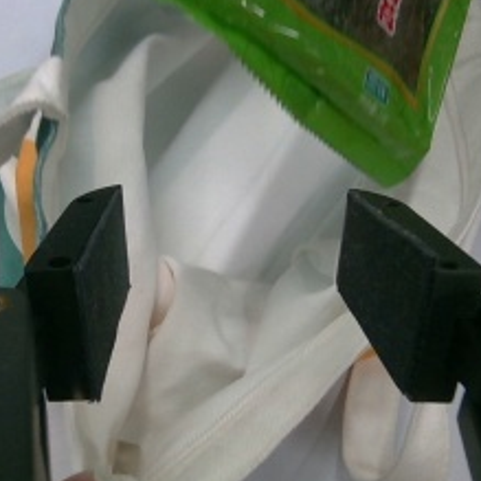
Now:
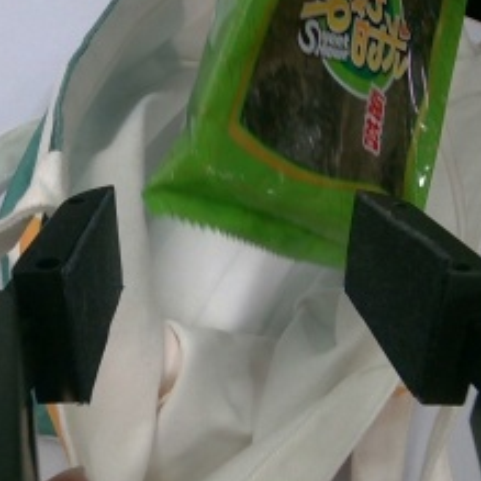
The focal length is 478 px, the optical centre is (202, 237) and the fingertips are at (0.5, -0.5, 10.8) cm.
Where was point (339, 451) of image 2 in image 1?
[326, 379]
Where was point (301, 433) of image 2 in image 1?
[292, 364]
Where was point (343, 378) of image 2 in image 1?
[337, 316]
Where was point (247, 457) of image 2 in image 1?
[236, 388]
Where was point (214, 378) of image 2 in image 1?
[208, 315]
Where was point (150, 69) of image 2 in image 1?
[155, 16]
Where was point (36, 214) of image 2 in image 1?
[33, 113]
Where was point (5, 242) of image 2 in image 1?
[0, 149]
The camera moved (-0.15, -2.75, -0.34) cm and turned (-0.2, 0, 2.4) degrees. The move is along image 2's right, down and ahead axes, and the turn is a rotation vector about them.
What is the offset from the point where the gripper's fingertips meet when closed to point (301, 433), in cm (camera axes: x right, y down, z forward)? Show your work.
In image 1: (292, 364)
Lens distortion: small
With the camera's turn undone = (292, 364) rotated by (0.2, 0, -2.4) degrees = (297, 358)
Shift in y = 358 - 433 = -75 px
Pixels from centre = 358 - 237 = 121 px
Depth = (focal length * move down - pixels from centre * move ahead) / shift = (478 * (-2.75) - 121 * (-0.34)) / (-75) = (-1314.5 - (-41.14)) / (-75) = -1273.36 / (-75) = 17.0 cm
Right of the camera = (x - centre x) * depth / focal length = (301 - 202) * 17.0 / 478 = 3.5 cm
Down from the camera = (y - centre y) * depth / focal length = (433 - 237) * 17.0 / 478 = 7.0 cm
Offset = (right, down, depth) - fingertips = (3.5, 7.0, 17.0) - (0.5, -0.5, 10.8) = (3.0, 7.5, 6.2) cm
Between the fingers? no
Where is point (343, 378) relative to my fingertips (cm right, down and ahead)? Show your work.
In image 1: (337, 316)
Lens distortion: small
With the camera's turn undone = (337, 316) rotated by (0.2, 0, -2.4) degrees = (340, 309)
Shift in y = 309 - 378 = -69 px
Pixels from centre = 309 - 237 = 72 px
Depth = (focal length * move down - pixels from centre * move ahead) / shift = (478 * (-2.75) - 72 * (-0.34)) / (-69) = (-1314.5 - (-24.48)) / (-69) = -1290.02 / (-69) = 18.7 cm
Right of the camera = (x - centre x) * depth / focal length = (343 - 202) * 18.7 / 478 = 5.5 cm
Down from the camera = (y - centre y) * depth / focal length = (378 - 237) * 18.7 / 478 = 5.5 cm
Offset = (right, down, depth) - fingertips = (5.5, 5.5, 18.7) - (0.5, -0.5, 10.8) = (5.0, 6.0, 7.9) cm
Between the fingers? no
